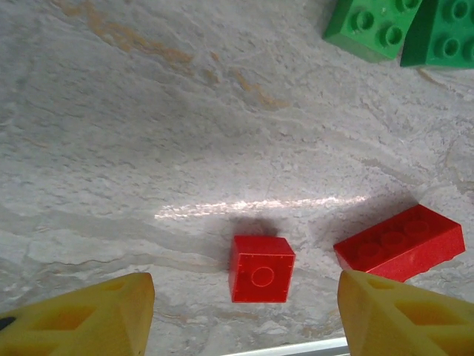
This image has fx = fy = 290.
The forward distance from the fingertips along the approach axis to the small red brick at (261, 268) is 52 millimeters.
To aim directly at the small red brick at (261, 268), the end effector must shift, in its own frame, down.
